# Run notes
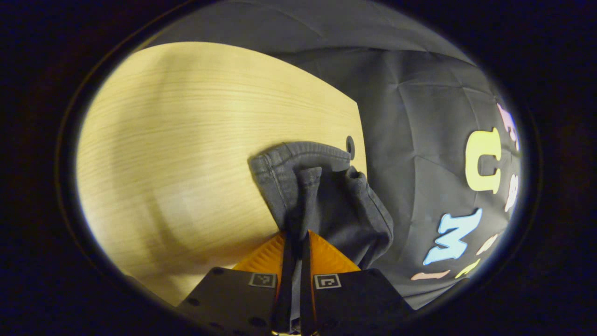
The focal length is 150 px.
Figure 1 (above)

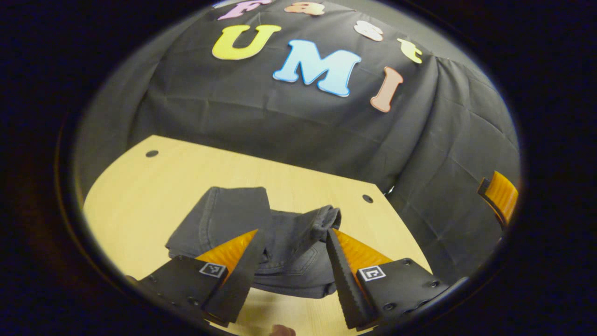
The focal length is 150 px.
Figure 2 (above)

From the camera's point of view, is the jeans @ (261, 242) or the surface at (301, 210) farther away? The surface at (301, 210)
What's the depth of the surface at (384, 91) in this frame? 22.5 inches
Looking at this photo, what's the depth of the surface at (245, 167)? 21.0 inches
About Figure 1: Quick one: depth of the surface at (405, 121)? 20.5 inches
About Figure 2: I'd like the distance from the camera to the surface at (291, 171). 23.9 inches
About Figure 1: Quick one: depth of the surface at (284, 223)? 5.6 inches
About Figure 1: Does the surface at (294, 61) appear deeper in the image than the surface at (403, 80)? Yes
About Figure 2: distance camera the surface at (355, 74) 22.0 inches
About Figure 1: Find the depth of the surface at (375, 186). 25.0 inches
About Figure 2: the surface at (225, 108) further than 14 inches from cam Yes
